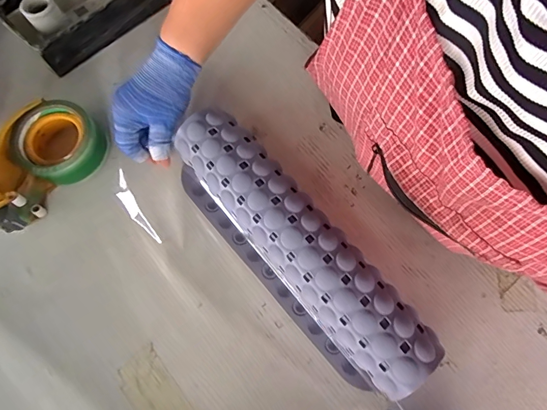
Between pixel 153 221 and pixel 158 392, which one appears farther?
pixel 153 221

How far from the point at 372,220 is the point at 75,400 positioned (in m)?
0.382

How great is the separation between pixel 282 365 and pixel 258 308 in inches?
2.63

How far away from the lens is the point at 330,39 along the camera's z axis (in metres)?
0.272

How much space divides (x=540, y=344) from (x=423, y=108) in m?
0.353

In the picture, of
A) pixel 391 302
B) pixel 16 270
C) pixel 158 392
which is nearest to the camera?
pixel 391 302

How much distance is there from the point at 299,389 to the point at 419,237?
0.225m

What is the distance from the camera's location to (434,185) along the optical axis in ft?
0.898

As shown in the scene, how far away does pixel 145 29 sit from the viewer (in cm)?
59.7

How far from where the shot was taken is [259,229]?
40.9cm

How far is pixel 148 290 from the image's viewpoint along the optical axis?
45.3 centimetres

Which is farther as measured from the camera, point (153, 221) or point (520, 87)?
point (153, 221)

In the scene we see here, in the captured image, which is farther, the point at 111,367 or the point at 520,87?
the point at 111,367

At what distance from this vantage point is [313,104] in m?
0.535

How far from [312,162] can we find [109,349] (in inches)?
12.72

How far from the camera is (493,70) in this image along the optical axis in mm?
182

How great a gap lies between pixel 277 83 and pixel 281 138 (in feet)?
0.300

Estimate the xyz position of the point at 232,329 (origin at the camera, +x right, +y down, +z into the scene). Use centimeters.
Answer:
(-4.6, 14.1, 43.5)

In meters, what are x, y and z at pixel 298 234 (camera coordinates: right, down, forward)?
(0.027, 0.030, 0.391)

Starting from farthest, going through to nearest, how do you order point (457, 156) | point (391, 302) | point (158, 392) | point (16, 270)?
point (16, 270) → point (158, 392) → point (391, 302) → point (457, 156)

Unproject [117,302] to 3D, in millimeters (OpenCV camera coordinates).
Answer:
(-179, 112, 453)

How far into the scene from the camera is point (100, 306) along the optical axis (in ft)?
1.488

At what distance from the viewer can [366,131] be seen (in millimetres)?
307
